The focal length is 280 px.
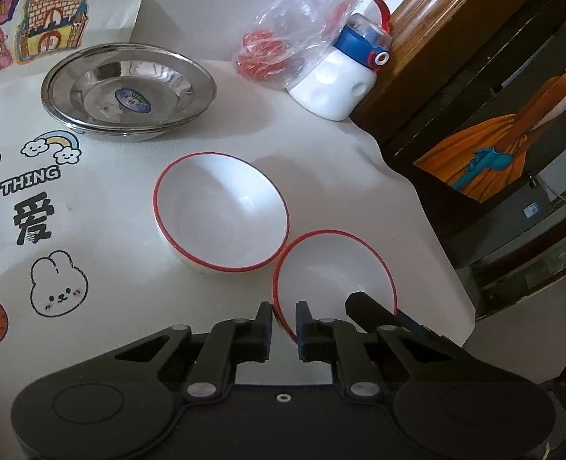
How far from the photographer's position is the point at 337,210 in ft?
0.915

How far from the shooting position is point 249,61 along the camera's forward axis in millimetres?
310

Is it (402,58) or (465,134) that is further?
(465,134)

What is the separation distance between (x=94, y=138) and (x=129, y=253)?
0.111 m

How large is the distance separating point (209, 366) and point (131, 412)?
1.08 inches

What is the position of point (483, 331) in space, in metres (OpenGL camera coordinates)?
(1.084, -0.530, -1.145)

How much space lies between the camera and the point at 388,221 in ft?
1.038

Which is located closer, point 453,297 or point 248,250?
point 248,250

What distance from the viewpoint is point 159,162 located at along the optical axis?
8.05 inches

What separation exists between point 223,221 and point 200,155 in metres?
0.053

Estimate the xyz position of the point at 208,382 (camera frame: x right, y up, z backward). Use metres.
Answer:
(-0.018, -0.038, -0.060)

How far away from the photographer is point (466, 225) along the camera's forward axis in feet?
3.795

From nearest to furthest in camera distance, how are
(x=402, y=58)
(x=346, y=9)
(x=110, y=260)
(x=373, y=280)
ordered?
(x=110, y=260) → (x=373, y=280) → (x=346, y=9) → (x=402, y=58)

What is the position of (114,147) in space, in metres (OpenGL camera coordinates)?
(-0.135, 0.068, -0.189)

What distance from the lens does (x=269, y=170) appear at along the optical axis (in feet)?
0.856

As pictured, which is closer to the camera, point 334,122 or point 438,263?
point 438,263

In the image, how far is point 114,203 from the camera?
0.168 metres

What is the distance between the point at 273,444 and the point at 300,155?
0.936 feet

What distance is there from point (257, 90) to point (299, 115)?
0.065 meters

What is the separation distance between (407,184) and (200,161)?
31.9 centimetres

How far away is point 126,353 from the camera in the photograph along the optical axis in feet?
0.233

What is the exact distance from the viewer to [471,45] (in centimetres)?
35.6

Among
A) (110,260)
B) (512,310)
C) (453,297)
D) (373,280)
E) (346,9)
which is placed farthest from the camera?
(512,310)
